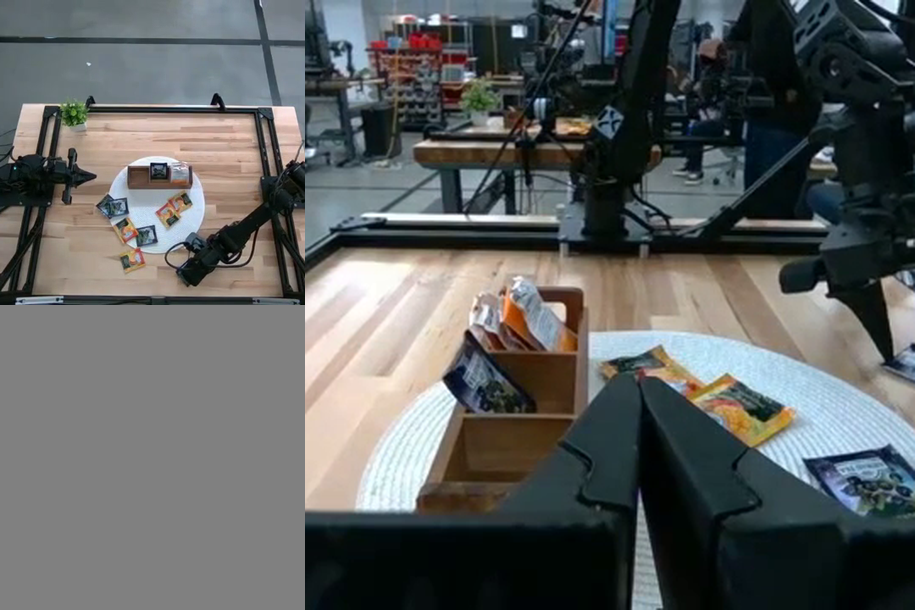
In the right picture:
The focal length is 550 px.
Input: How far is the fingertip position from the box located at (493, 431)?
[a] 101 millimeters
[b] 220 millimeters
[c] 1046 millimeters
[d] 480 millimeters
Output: [b]
